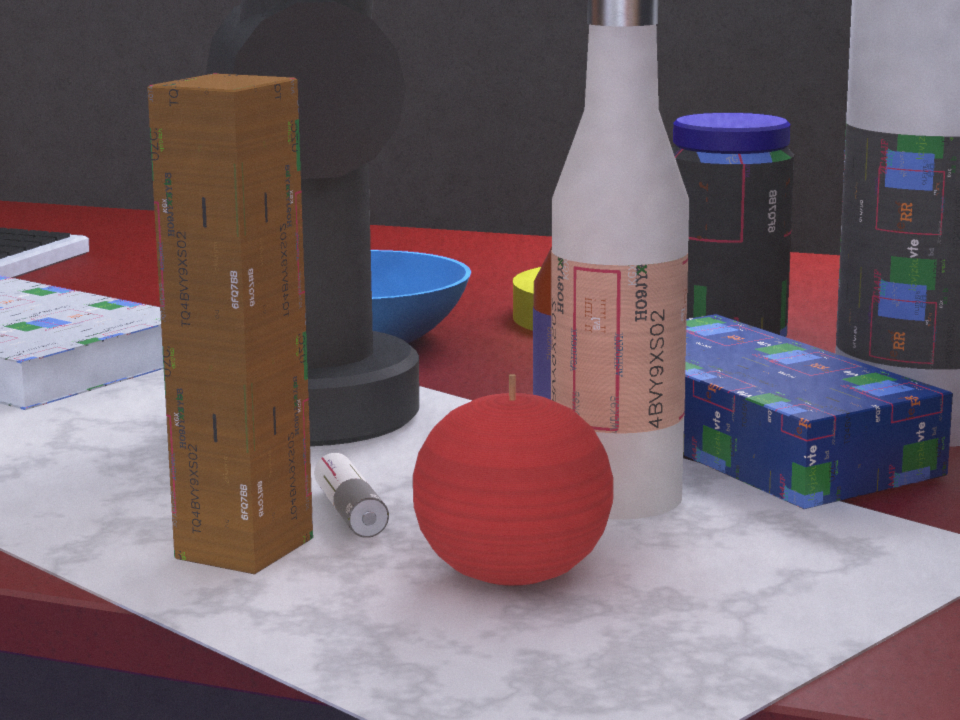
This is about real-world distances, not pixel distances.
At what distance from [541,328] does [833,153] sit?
1.704ft

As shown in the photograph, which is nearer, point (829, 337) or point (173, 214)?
point (173, 214)

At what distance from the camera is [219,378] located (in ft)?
2.350

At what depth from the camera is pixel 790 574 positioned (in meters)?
0.729

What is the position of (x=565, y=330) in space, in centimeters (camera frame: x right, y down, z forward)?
(3.7, -1.3, 78.2)

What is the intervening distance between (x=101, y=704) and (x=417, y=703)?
44.34 inches

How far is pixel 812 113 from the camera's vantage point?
130.7 centimetres

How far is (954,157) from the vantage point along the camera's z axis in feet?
2.794

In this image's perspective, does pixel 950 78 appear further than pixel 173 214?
Yes

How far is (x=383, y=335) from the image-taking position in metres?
0.967

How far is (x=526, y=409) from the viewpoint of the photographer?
0.702 metres

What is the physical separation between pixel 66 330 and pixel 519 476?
42.1 cm

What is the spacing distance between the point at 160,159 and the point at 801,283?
63.9 cm

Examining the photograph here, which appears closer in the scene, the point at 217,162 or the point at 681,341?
the point at 217,162

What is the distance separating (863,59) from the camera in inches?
34.16

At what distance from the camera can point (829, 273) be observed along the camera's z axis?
1.268 metres

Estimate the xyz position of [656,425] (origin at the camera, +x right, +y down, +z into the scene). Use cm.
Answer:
(7.7, 2.9, 78.4)
